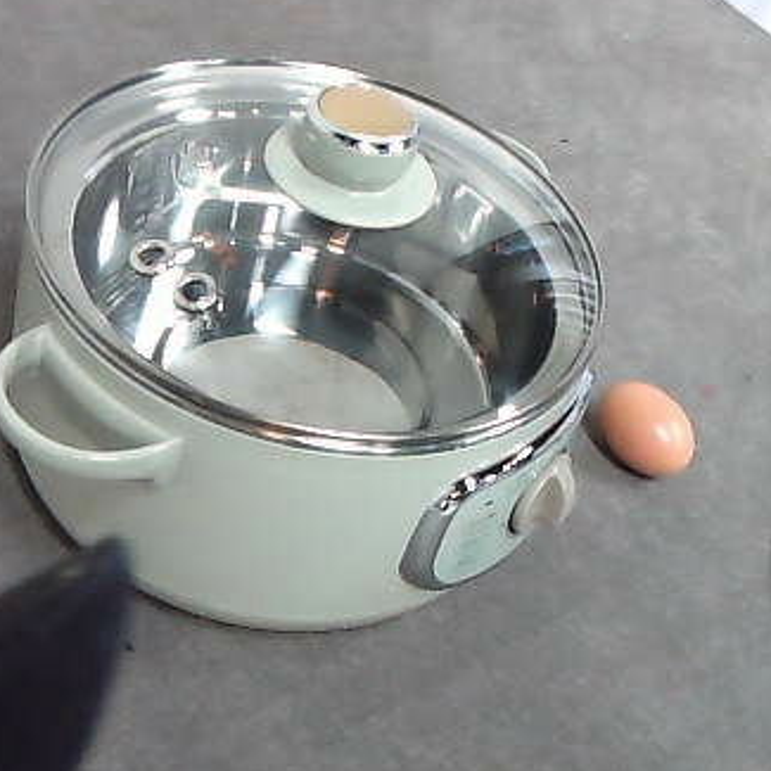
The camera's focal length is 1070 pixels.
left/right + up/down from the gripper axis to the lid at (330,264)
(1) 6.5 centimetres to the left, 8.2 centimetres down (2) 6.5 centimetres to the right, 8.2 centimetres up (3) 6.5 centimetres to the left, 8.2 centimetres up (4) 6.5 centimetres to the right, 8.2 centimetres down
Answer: 1
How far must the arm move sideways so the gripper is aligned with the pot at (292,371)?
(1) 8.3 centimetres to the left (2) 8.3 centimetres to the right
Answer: 1
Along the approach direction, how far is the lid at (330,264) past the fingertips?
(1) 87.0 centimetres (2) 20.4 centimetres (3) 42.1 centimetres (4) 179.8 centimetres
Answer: 3
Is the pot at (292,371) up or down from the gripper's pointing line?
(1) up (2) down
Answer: 2
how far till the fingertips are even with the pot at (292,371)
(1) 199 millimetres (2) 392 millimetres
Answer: 2
